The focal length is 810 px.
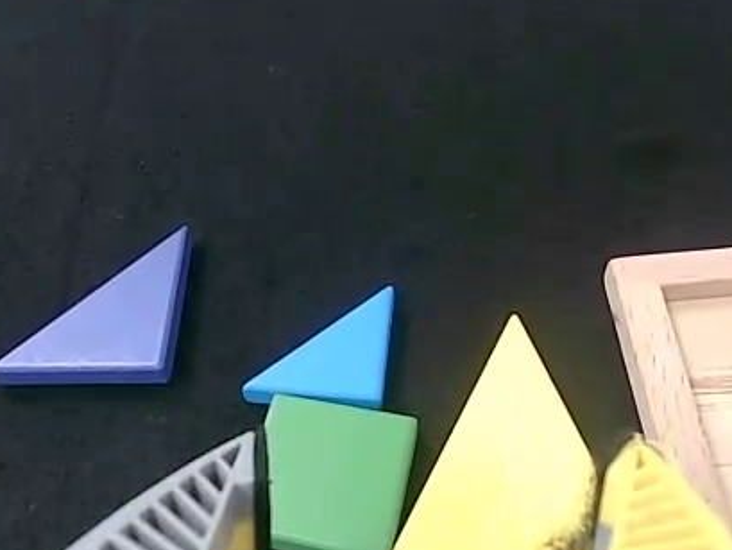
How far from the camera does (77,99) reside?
0.848 feet

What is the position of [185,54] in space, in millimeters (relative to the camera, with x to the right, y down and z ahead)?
(-60, -72, 268)

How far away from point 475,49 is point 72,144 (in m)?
0.13

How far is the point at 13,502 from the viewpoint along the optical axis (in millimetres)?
185

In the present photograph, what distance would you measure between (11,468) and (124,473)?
28 mm

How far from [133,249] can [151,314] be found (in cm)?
2.8

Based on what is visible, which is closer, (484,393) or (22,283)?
(484,393)

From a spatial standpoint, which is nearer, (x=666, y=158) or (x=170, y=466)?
(x=170, y=466)

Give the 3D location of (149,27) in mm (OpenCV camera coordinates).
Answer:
(-74, -84, 276)

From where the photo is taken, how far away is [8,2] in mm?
289

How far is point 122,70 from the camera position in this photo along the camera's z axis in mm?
265

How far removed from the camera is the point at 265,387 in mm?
192

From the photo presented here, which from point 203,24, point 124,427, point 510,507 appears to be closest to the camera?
point 510,507

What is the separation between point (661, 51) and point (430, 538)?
0.562ft

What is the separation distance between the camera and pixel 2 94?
26.2cm

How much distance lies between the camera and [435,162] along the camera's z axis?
0.779 ft

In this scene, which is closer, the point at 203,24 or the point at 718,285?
the point at 718,285

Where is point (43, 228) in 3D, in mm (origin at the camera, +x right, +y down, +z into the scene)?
(-93, -14, 230)

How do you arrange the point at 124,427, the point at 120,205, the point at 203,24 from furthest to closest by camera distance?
the point at 203,24 → the point at 120,205 → the point at 124,427

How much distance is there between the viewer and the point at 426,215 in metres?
0.23

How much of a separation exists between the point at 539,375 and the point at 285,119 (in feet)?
0.37

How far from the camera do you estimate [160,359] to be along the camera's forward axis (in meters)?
0.20

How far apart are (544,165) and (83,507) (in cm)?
15.2
